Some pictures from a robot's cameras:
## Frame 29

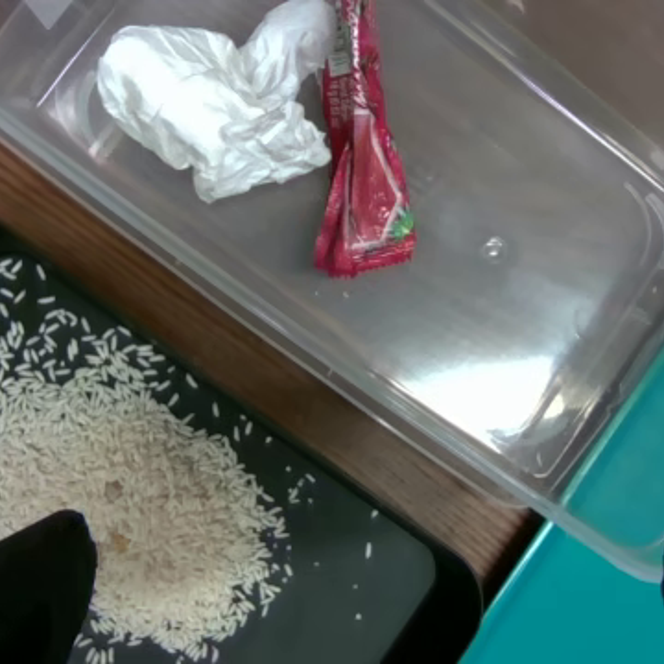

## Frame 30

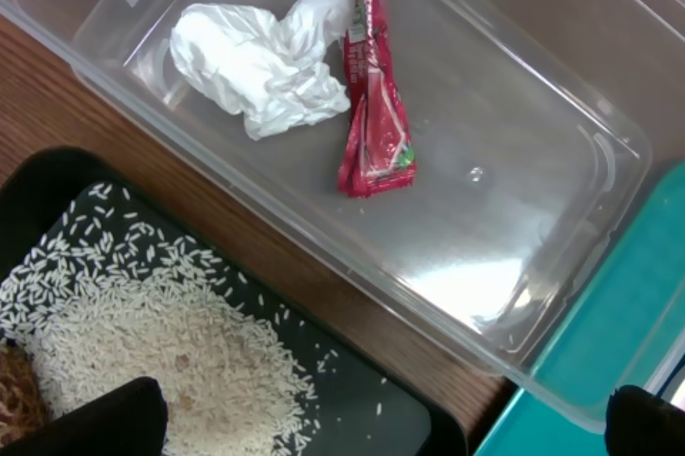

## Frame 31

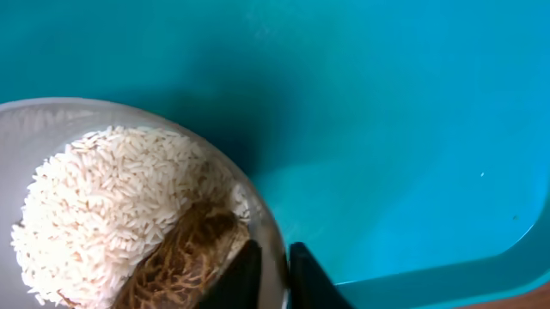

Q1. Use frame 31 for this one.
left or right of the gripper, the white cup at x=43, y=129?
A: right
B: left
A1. B

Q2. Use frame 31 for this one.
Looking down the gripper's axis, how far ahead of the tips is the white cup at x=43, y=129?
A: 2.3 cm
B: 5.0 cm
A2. A

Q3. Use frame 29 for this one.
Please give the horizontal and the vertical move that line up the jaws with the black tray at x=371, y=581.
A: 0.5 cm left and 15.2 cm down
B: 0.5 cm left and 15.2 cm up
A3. A

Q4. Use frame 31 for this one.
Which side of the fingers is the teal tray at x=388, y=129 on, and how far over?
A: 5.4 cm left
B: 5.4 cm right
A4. B

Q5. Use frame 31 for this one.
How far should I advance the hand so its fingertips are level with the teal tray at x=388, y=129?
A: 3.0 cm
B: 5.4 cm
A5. B

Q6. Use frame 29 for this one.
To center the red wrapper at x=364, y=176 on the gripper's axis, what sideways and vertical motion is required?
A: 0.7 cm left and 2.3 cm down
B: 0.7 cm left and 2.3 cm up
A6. B

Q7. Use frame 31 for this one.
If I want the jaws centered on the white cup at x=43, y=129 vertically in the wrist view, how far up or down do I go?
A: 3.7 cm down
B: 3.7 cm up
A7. B

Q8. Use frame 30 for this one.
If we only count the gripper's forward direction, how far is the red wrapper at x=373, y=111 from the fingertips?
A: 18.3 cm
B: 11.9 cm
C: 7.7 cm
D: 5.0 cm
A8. A

